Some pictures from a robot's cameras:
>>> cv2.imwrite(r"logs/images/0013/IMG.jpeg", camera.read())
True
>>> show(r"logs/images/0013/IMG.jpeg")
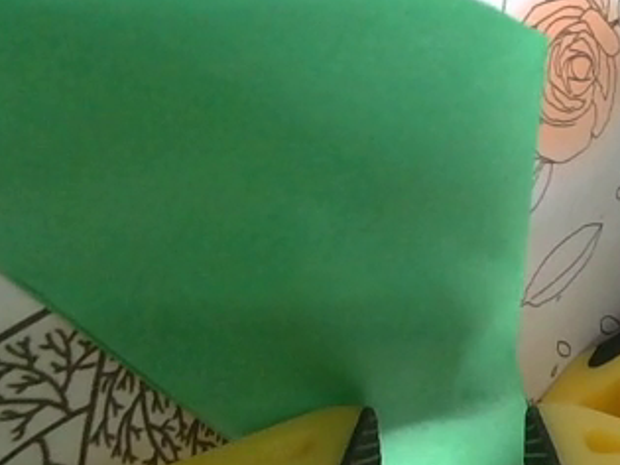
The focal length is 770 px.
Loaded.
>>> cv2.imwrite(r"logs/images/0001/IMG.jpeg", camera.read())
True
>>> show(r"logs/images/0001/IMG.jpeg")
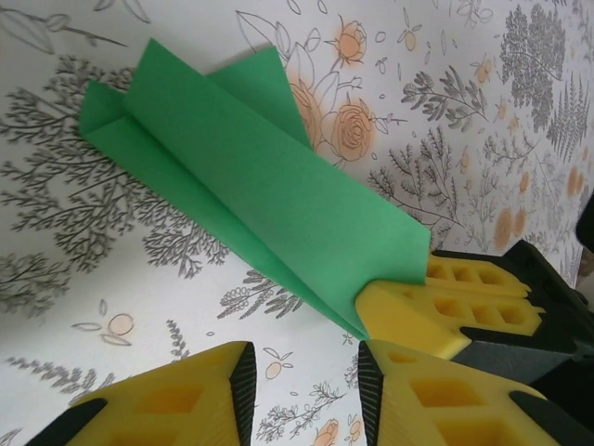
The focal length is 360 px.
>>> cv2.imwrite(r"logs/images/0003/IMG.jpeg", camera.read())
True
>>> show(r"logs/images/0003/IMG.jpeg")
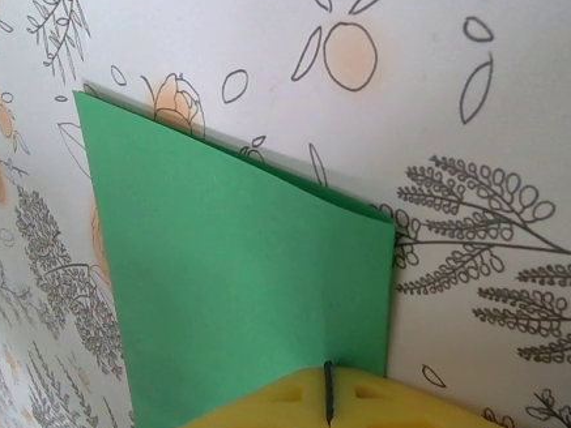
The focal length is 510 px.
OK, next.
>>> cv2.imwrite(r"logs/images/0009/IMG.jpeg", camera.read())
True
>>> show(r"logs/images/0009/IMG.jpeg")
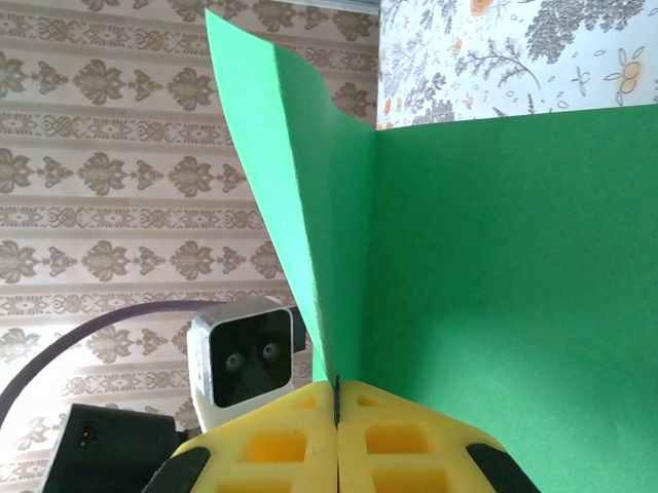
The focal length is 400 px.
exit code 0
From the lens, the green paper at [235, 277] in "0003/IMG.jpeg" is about 4.1in away.
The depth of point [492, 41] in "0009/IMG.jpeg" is 13.5in.
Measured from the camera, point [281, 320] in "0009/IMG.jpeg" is 7.7in away.
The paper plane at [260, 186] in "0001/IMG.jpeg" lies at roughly 4.6in from the camera.
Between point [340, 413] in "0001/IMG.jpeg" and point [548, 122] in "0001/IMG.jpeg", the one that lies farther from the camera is point [548, 122] in "0001/IMG.jpeg".
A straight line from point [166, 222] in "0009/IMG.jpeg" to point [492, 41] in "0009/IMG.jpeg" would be 21.6in long.
